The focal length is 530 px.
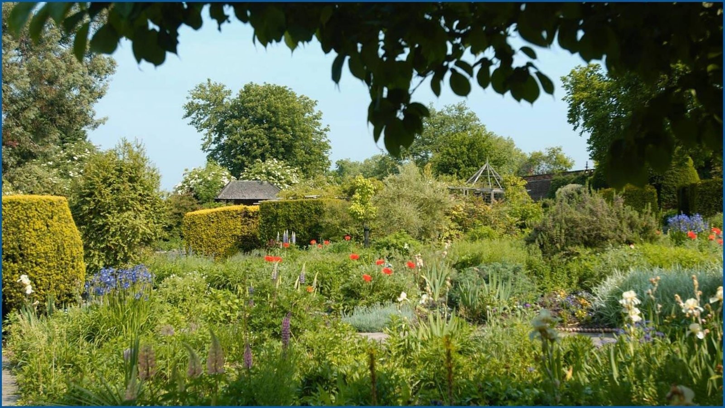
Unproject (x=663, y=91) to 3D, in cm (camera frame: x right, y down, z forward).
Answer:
(108, -41, 191)

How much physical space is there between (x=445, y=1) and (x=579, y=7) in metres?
0.42

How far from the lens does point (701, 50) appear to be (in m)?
1.92

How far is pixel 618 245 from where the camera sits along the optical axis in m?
7.93

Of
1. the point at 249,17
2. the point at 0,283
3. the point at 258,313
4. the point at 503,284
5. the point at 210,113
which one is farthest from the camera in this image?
the point at 210,113

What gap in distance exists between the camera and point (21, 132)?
19.3m

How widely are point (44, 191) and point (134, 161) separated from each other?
35.5ft

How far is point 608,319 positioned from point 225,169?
25.5 m

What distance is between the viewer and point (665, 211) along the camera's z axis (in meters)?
17.0

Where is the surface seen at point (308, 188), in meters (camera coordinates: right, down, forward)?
(-1.99, -0.56, 19.44)

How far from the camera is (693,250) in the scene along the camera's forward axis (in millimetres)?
7266

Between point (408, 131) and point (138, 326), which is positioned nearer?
point (408, 131)

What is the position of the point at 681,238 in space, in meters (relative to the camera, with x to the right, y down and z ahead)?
(5.48, 0.59, 9.10)

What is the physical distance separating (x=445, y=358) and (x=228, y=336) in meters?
1.89

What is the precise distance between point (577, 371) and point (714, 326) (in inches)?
38.5

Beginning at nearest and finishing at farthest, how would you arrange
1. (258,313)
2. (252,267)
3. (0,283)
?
1. (0,283)
2. (258,313)
3. (252,267)

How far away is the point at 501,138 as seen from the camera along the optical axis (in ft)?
157

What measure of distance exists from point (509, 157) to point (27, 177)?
3825 cm

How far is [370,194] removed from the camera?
44.9 ft

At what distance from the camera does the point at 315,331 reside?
425 cm

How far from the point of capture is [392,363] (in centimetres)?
358

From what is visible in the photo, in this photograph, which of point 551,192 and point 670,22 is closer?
point 670,22

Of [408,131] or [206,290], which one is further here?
[206,290]
